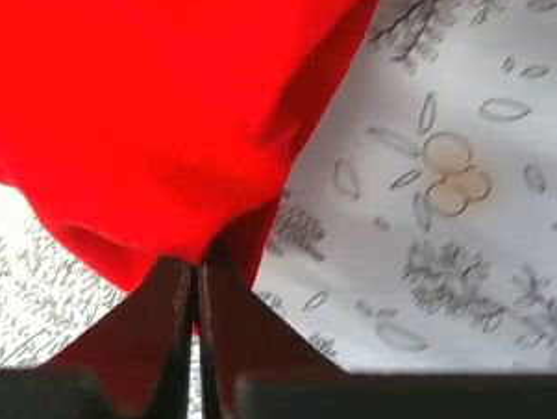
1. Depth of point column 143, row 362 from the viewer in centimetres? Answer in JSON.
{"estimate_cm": 8.1}
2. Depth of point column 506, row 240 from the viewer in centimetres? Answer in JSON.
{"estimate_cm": 15.6}
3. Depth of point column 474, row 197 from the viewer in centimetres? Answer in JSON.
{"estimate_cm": 15.6}
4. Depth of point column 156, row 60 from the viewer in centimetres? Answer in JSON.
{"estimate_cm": 15.9}
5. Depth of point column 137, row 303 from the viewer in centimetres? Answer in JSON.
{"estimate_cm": 10.2}
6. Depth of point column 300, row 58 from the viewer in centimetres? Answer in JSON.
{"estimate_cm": 14.9}
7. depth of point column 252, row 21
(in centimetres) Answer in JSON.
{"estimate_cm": 14.9}
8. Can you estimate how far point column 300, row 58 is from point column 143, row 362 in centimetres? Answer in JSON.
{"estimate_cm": 8.5}
